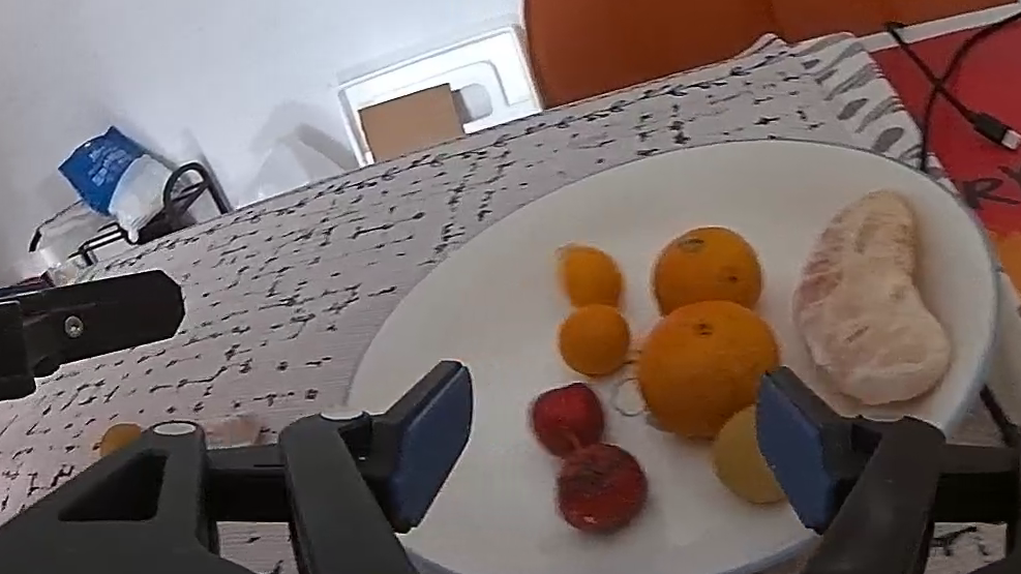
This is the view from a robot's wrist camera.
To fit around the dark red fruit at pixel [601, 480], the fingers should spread 2.4 cm.
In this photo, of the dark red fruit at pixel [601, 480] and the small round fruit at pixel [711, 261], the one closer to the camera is the dark red fruit.
